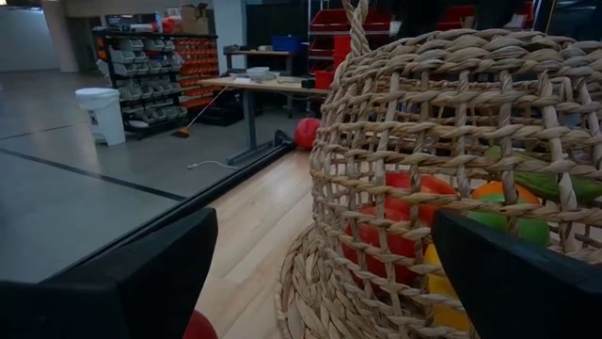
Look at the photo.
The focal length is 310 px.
(1) Which edge of the photo, right or left, is the green fruit at pixel (540, 234) farther from?
Solution: left
(2) If this photo were flipped top to bottom, which half would the green fruit at pixel (540, 234) appear in, right or left?
Solution: right
